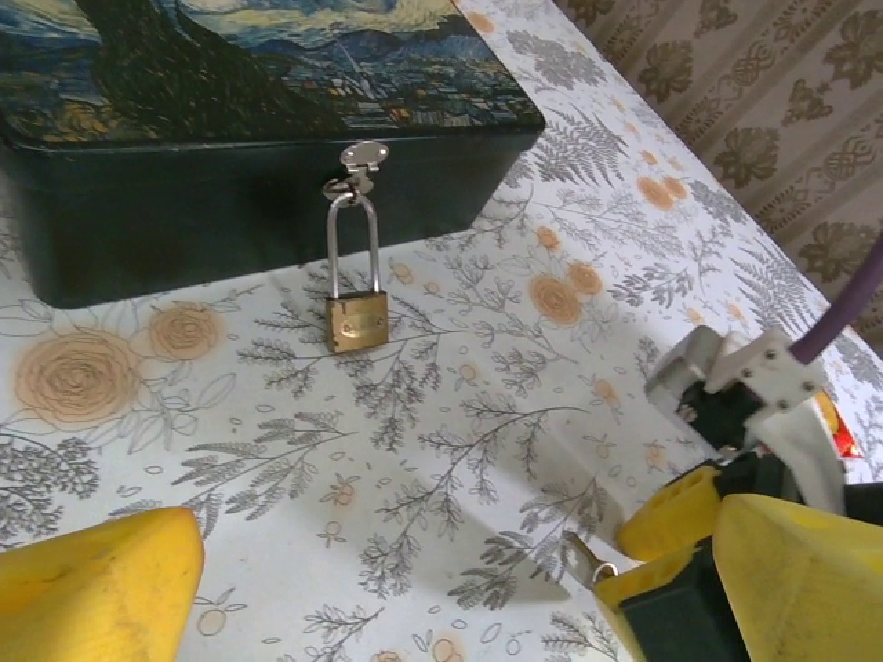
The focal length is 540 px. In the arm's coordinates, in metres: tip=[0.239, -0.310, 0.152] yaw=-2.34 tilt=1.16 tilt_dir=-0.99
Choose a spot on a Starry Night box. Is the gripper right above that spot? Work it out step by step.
Starry Night box: at (262, 83)
Where the gripper would land: (289, 636)
Offset right in the picture ≈ -0.062 m
Offset up in the picture ≈ 0.174 m
Picture right, in the arm's axes = (cos(yaw), sin(yaw)) = (cos(-2.34), sin(-2.34)) = (-0.696, -0.718)
Picture up, in the arm's axes = (-sin(yaw), cos(yaw)) = (0.718, -0.696)
Move = offset right · picture right + offset up · picture up = -0.062 · (-0.696, -0.718) + 0.174 · (0.718, -0.696) = (0.168, -0.077) m
New position = tip + move = (0.239, -0.310) + (0.168, -0.077) = (0.407, -0.387) m
Distance to move = √(0.168² + (-0.077)²) = 0.185 m
Lined up (within 0.02 m)? 0.185 ≥ 0.02, so no
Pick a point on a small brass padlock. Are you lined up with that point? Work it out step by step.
Small brass padlock: at (353, 320)
Where the gripper would land: (289, 636)
Offset right in the picture ≈ 0.003 m
Offset up in the picture ≈ 0.127 m
Picture right, in the arm's axes = (cos(yaw), sin(yaw)) = (cos(-2.34), sin(-2.34)) = (-0.696, -0.718)
Picture up, in the arm's axes = (-sin(yaw), cos(yaw)) = (0.718, -0.696)
Move = offset right · picture right + offset up · picture up = 0.003 · (-0.696, -0.718) + 0.127 · (0.718, -0.696) = (0.089, -0.091) m
New position = tip + move = (0.239, -0.310) + (0.089, -0.091) = (0.328, -0.401) m
Distance to move = √(0.089² + (-0.091)²) = 0.127 m
Lined up (within 0.02 m)? 0.127 ≥ 0.02, so no
